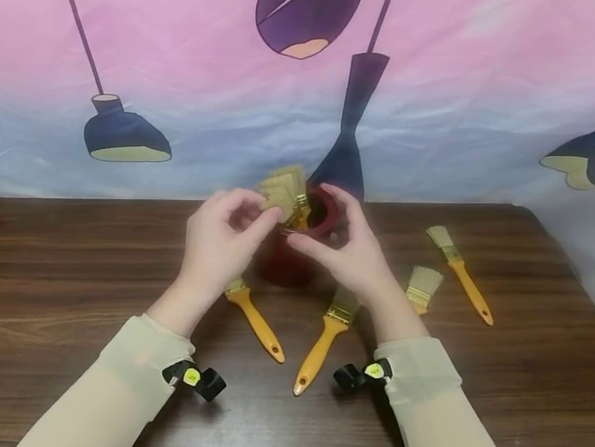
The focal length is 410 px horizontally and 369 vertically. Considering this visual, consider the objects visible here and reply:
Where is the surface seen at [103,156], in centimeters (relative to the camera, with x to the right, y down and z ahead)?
(-26.8, -10.3, 53.9)

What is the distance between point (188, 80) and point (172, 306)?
26.8cm

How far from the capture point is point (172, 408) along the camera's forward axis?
0.472 m

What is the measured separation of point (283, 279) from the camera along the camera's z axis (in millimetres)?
611

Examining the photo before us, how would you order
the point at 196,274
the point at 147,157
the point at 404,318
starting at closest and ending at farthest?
the point at 196,274 → the point at 404,318 → the point at 147,157

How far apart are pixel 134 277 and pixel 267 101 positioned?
0.332m

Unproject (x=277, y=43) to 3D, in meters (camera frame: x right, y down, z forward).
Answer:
(-0.019, -0.198, 0.406)

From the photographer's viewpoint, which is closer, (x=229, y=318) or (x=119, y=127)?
(x=119, y=127)

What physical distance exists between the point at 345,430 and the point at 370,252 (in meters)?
0.222

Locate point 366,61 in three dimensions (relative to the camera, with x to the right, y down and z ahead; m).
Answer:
(0.074, -0.195, 0.461)

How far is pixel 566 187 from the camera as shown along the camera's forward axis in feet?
2.136

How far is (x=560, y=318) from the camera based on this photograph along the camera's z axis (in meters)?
0.635

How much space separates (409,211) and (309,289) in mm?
301

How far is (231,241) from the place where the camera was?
1.396 ft

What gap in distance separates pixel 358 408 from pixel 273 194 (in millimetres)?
293

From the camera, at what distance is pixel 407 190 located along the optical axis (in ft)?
2.287

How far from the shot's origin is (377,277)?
49.2cm

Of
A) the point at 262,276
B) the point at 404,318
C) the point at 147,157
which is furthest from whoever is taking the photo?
the point at 262,276

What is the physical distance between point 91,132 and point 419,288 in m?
0.501

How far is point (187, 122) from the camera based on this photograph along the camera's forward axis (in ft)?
1.629

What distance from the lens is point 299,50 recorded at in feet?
1.392

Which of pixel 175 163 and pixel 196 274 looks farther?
pixel 175 163

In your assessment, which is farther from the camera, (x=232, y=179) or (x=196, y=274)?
(x=232, y=179)
